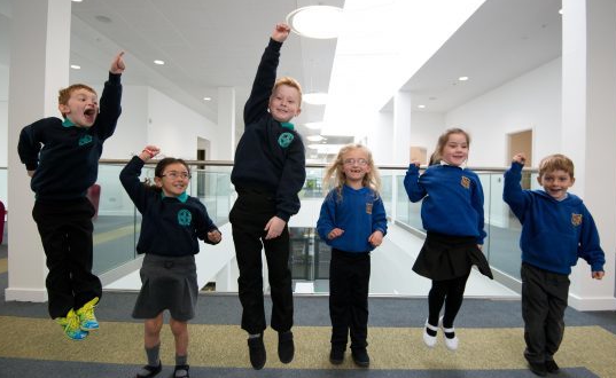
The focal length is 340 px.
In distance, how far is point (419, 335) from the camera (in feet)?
7.83

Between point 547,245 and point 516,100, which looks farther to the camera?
point 516,100

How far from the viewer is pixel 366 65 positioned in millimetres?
9871

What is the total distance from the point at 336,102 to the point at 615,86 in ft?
39.8

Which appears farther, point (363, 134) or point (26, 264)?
point (363, 134)

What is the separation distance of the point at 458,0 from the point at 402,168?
4.01 metres

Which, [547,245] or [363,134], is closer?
[547,245]

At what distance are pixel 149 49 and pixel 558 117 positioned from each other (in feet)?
26.5

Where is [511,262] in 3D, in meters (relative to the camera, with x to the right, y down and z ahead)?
(2.30, 0.84, 3.79)

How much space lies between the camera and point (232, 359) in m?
2.08

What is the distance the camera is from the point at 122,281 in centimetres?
395

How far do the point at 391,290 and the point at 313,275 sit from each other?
2021 mm

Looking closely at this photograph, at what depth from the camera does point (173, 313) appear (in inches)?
70.2

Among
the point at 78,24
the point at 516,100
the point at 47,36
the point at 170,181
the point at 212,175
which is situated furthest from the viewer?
the point at 516,100

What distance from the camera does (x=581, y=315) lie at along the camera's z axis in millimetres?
2749

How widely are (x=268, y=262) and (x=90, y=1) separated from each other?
5191 mm

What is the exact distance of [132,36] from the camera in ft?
19.9

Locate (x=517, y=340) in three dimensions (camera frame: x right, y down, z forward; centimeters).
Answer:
(146, 105, 232)

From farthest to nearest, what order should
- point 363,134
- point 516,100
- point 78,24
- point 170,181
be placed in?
point 363,134
point 516,100
point 78,24
point 170,181

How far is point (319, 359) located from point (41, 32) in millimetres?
3352

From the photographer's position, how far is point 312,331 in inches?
96.1

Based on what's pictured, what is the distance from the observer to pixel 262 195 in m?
1.60

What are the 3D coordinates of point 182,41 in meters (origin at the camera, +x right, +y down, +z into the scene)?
(-2.28, -2.70, 6.29)
